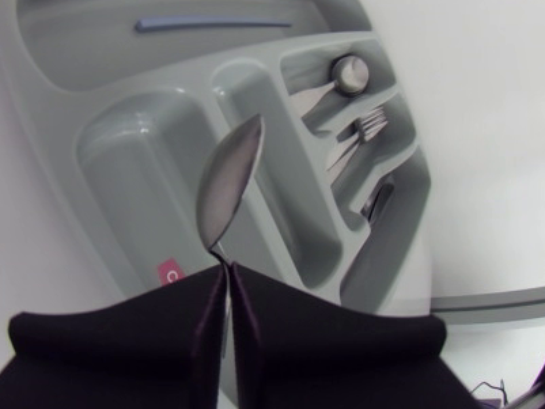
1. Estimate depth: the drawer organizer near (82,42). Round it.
5 inches.
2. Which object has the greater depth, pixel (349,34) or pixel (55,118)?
Pixel (349,34).
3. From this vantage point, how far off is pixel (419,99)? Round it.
21 inches.
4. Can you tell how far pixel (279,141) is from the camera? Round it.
7 inches.
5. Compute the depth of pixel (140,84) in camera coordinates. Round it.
4 inches.
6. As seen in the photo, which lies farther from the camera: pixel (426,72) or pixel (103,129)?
Pixel (426,72).
